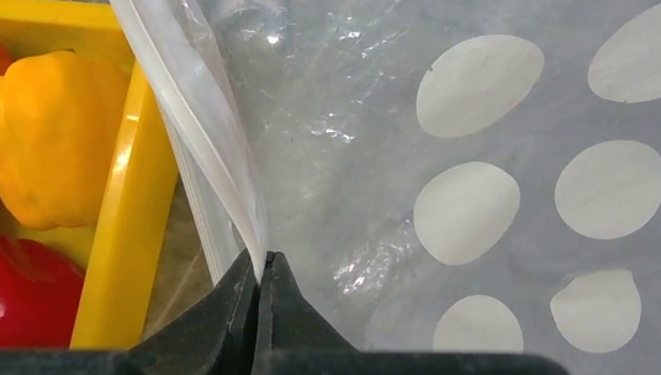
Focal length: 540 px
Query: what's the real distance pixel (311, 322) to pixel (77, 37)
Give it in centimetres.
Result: 22.3
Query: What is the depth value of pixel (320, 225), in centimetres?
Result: 26.1
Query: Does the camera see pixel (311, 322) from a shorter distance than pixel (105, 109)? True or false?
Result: true
